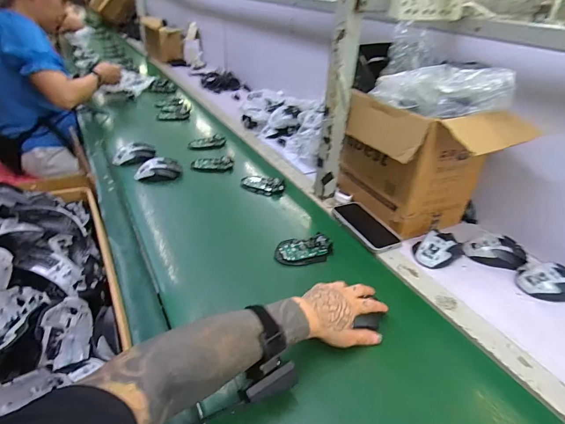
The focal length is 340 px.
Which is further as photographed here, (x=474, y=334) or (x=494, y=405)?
(x=474, y=334)

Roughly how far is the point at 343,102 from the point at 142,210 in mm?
495

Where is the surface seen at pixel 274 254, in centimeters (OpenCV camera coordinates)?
(-1.5, 8.3, 67.0)

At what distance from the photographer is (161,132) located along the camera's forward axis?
1175 millimetres

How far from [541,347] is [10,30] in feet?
5.216

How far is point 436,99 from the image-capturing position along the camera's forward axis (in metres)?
0.643

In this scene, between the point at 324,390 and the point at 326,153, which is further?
the point at 326,153

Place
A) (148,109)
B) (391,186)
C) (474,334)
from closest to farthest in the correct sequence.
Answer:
(474,334)
(391,186)
(148,109)

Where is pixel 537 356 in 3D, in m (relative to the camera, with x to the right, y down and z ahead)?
(0.393, 0.223, 0.530)

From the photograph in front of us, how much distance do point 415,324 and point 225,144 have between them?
0.778 meters

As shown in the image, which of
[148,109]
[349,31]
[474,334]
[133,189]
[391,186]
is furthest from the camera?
[148,109]

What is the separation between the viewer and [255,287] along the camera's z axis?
0.606 metres

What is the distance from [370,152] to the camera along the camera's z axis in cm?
73.1

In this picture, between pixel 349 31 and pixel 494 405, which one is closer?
pixel 494 405

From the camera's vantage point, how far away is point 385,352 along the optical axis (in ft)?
1.674

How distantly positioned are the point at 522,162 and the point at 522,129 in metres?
0.161

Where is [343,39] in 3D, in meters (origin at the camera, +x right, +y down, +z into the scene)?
(0.114, -0.322, 0.640)

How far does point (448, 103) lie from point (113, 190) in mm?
753

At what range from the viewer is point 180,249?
25.84 inches

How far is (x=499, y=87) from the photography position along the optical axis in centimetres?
57.1

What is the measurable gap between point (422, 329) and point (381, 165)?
1.082ft

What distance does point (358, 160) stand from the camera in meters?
0.769

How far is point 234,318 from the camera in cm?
37.9
